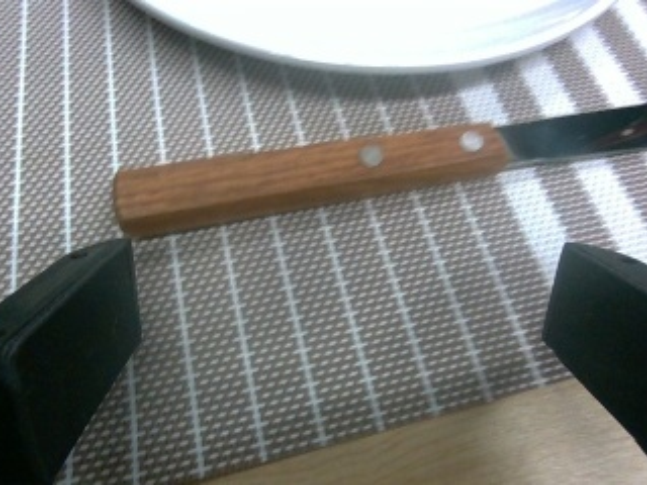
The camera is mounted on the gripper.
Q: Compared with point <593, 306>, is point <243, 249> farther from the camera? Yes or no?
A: Yes.
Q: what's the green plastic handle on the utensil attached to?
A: the handle is actually brown wood, not green plastic, and it's attached to a metal blade.
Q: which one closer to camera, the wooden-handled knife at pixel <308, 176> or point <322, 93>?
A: The wooden-handled knife at pixel <308, 176>.
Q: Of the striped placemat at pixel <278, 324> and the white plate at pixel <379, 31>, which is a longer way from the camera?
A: The white plate.
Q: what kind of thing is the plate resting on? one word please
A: placemat
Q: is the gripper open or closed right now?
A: it's open
